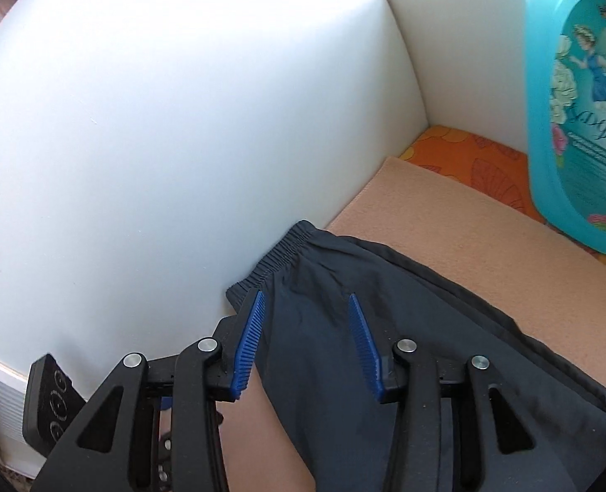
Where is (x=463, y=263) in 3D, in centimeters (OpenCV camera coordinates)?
(14.3, 1.7, 19.6)

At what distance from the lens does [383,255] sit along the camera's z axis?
234 mm

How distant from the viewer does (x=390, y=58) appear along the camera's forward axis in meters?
0.25

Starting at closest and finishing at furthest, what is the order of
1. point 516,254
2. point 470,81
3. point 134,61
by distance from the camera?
point 134,61 → point 516,254 → point 470,81

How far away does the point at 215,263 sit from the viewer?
0.854ft

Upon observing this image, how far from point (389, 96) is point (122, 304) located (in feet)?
1.31

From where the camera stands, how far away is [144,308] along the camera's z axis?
0.23m

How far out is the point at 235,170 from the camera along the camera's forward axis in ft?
0.75

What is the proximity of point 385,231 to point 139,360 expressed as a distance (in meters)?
0.24

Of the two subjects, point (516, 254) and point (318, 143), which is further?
point (318, 143)

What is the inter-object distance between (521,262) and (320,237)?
0.678 feet

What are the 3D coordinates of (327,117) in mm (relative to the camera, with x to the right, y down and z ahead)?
(27, -137, 250)

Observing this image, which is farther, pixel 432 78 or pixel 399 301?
pixel 432 78

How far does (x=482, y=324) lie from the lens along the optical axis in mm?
160

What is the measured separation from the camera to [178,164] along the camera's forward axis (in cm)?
19.7

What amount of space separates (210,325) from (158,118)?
0.777 feet

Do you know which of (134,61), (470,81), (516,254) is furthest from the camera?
(470,81)

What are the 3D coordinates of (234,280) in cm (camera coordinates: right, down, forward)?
(-7.7, 3.9, 28.2)

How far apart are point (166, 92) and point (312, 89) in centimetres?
14.3

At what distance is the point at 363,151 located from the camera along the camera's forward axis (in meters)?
0.29

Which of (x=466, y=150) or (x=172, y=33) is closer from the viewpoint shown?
(x=172, y=33)

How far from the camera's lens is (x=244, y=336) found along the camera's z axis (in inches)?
3.28

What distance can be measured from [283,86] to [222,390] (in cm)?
24.4
